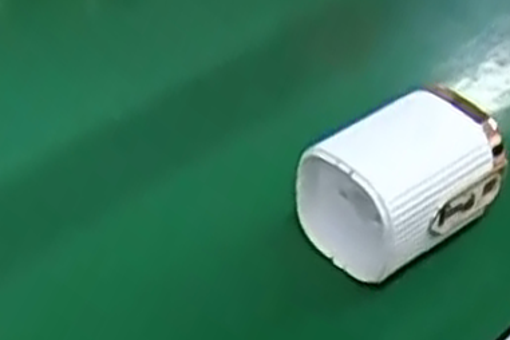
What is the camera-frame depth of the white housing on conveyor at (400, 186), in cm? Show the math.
Opposite edges: (309, 242), (494, 119)
Physical size parallel to the image plane ≈ 9.4 cm
Apparent size = √((494 − 309)² + (242 − 119)²) = 222 px
Focal length ≈ 1030 px
Distance = focal length × physical size / apparent size = 1030 × 9.4 / 222 = 43.6 cm
